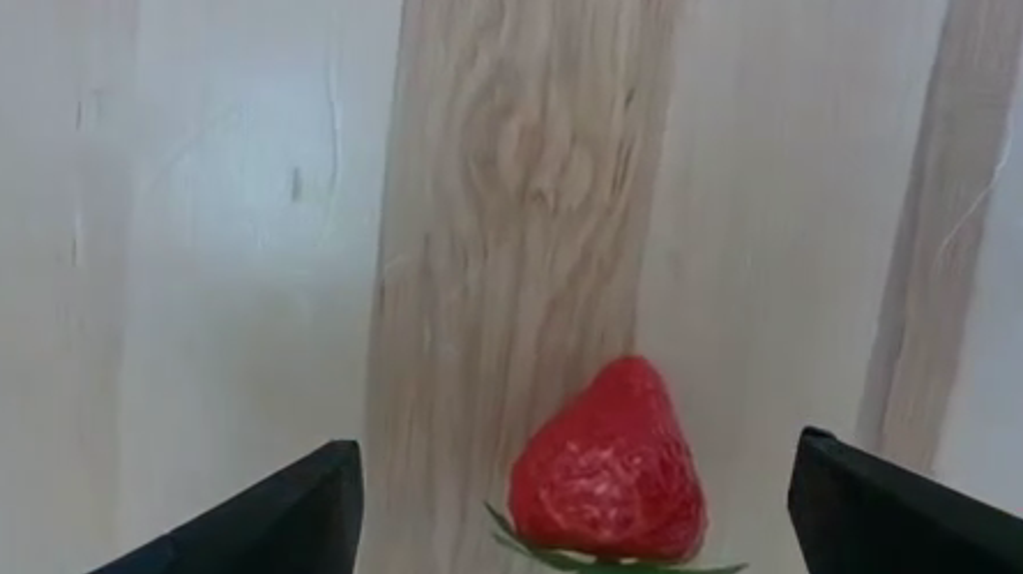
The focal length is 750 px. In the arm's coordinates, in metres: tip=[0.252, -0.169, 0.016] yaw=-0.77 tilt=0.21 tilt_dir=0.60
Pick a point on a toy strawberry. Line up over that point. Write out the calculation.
Toy strawberry: pixel (604, 503)
Where the gripper would land: (571, 468)
Gap right in the picture ≈ 0.005 m
Gap up in the picture ≈ -0.005 m
Picture right, in the arm's axes = (cos(yaw), sin(yaw)) = (cos(-0.77), sin(-0.77)) = (0.718, -0.696)
Picture up, in the arm's axes = (-sin(yaw), cos(yaw)) = (0.696, 0.718)
Move = gap right * picture right + gap up * picture up = 0.005 * (0.718, -0.696) + (-0.005) * (0.696, 0.718) = (0.000, -0.007) m
Goal = tip + move = (0.252, -0.169) + (0.000, -0.007) = (0.252, -0.176) m
Distance to move = sqrt(0.000^2 + (-0.007)^2) = 0.007 m
Lined up to begin with (within 0.02 m)? 0.007 < 0.02, so yes
